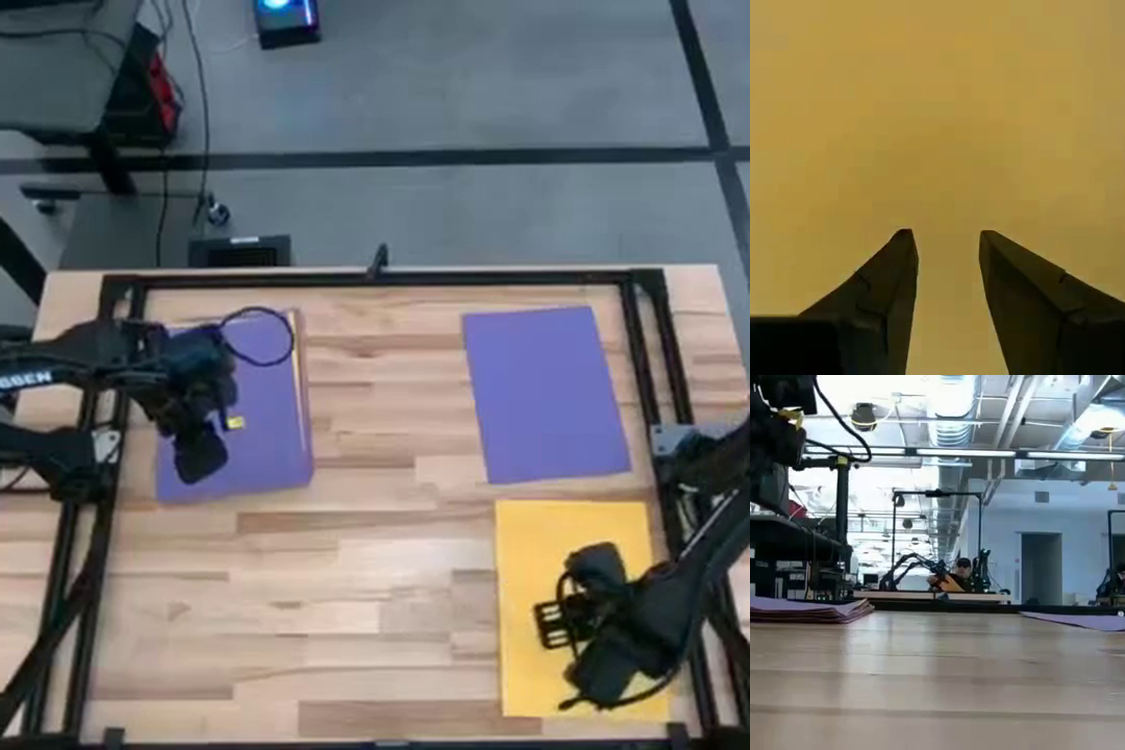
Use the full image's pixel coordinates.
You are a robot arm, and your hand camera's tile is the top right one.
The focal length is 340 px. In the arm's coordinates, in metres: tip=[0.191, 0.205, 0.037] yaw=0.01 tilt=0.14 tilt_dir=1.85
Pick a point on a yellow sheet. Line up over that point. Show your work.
Yellow sheet: at (932, 115)
Spot straight below the gripper: (948, 199)
Gap right in the image ≈ -0.008 m
Gap up in the image ≈ 0.041 m
Image right, in the arm's axes = (cos(yaw), sin(yaw)) = (cos(0.01), sin(0.01)) = (1.000, 0.010)
Image up, in the arm's axes = (-sin(yaw), cos(yaw)) = (-0.010, 1.000)
Move = gap right × image right + gap up × image up = -0.008 × (1.000, 0.010) + 0.041 × (-0.010, 1.000) = (-0.008, 0.041) m
Target = tip + move = (0.191, 0.205) + (-0.008, 0.041) = (0.183, 0.246) m
Distance to move = √((-0.008)² + 0.041²) = 0.042 m
Lined up already (within 0.02 m)? 0.042 ≥ 0.02, so no
